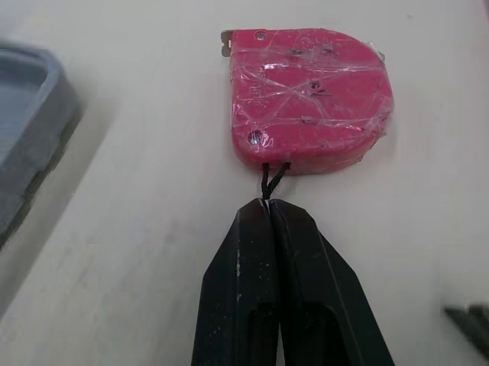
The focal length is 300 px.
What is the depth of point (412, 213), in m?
0.10
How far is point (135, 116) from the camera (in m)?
0.12
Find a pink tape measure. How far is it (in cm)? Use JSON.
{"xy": [313, 99], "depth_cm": 10.3}
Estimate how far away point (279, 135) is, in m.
0.10
